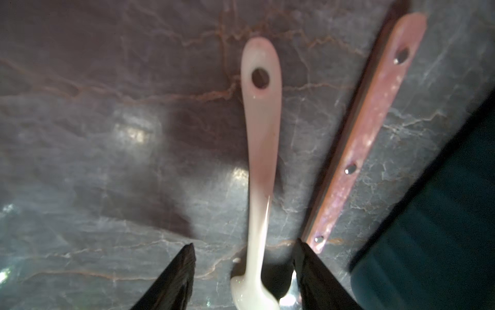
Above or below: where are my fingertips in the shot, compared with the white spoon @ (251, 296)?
above
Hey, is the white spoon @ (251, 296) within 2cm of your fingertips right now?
no
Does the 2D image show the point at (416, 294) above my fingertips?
no
